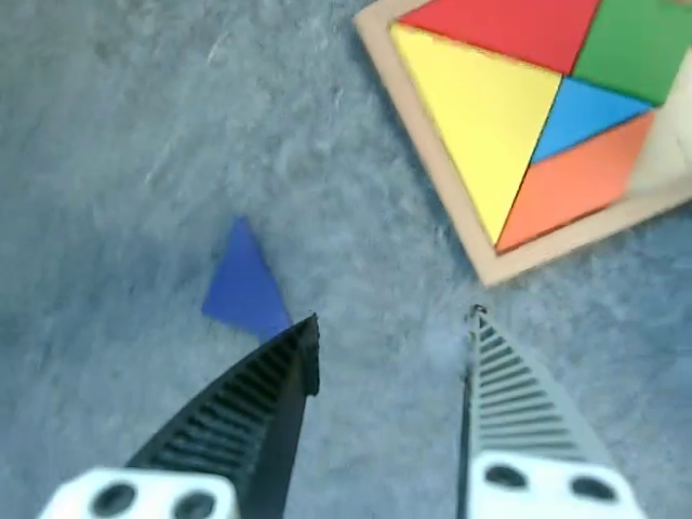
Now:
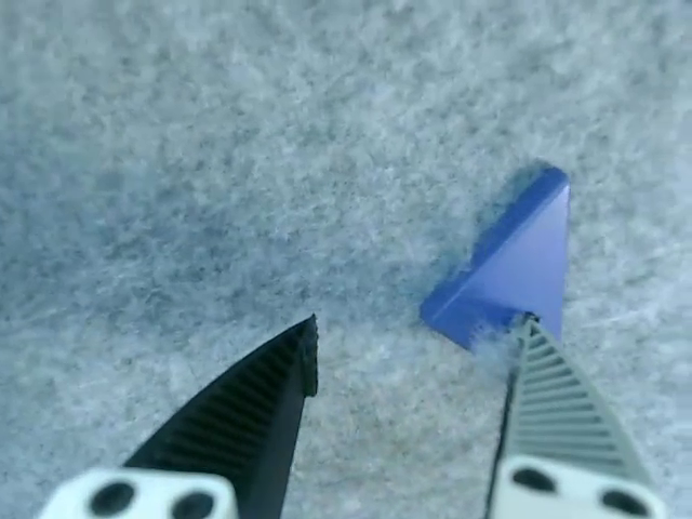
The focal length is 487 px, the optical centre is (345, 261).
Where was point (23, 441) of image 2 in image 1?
[7, 433]
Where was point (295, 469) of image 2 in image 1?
hidden
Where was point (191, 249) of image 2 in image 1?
[90, 298]
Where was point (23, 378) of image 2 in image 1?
[9, 387]
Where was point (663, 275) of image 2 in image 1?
[331, 288]
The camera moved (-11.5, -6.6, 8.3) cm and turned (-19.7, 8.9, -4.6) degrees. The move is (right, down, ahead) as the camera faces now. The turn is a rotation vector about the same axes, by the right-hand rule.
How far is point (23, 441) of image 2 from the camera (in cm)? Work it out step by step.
In image 1: (7, 433)
Lens distortion: small
Without the rotation = (7, 433) rotated by (19.7, -8.9, 4.6) degrees = (-104, 237)
Disparity in y = 237 - 441 = -204 px
Pixels from centre = 237 - 261 = -24 px
Depth = (focal length * move down - pixels from centre * move ahead) / disparity = (487 * (-6.6) - (-24) * 8.3) / (-204) = (-3214.2 - (-199.2)) / (-204) = -3015 / (-204) = 14.8 cm
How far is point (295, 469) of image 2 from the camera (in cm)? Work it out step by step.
In image 1: hidden, so can't triangulate
Depth by eye ≈ 15.1 cm
